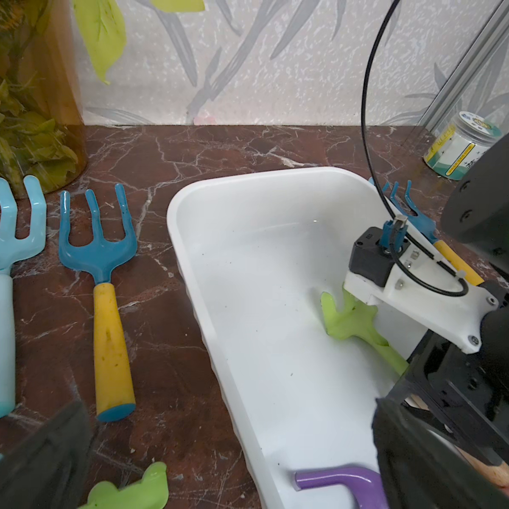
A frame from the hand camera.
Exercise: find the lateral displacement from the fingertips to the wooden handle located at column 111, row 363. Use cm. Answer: Should be 8.6 centimeters to the left.
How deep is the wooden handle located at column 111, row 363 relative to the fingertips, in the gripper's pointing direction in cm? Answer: About 8.8 centimeters.
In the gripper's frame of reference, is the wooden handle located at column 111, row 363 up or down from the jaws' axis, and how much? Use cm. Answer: Go 7.2 centimeters down.
